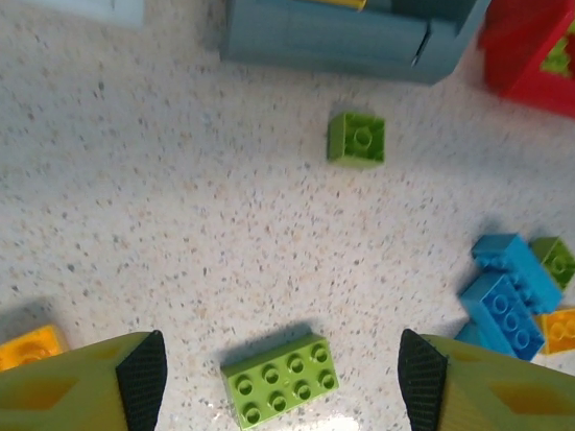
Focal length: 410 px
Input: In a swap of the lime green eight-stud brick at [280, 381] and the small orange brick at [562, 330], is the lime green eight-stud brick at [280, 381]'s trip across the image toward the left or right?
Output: Right.
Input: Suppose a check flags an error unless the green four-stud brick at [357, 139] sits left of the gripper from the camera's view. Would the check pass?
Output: No.
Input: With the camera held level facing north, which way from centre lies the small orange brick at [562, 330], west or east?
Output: East.
